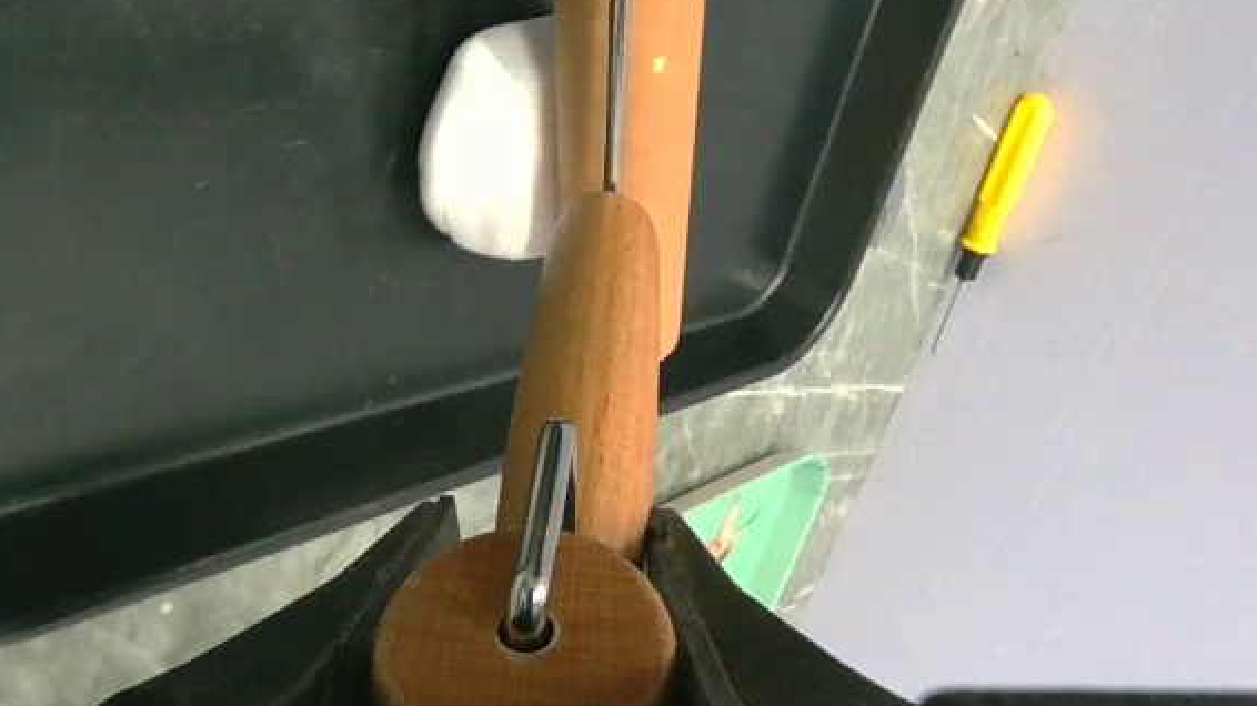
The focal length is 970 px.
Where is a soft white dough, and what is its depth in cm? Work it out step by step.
Position in the image: (489, 143)
Opposite edges: (484, 29), (489, 255)
Span in the image = sqrt((489 - 484)^2 + (255 - 29)^2) = 226 px
True span: about 5.2 cm
Distance from the camera = focal length * true span / span in the image = 970 * 5.2 / 226 = 22.3 cm
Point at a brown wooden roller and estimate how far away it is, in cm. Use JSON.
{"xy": [587, 16], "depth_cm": 18.9}
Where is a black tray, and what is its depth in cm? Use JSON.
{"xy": [116, 343], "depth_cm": 19.8}
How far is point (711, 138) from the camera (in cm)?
31.1
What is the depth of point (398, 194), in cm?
23.2
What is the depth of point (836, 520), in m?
0.626
